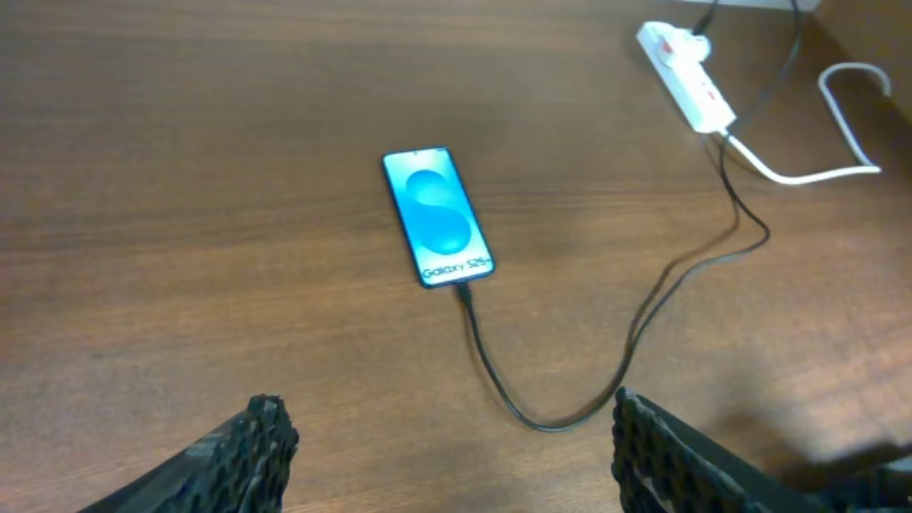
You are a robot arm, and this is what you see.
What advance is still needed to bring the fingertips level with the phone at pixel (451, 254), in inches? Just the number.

13.0

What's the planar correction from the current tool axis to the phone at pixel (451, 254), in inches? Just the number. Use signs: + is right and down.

(-0.2, 4.8)

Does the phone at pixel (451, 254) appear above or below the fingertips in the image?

above

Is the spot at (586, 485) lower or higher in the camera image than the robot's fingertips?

lower

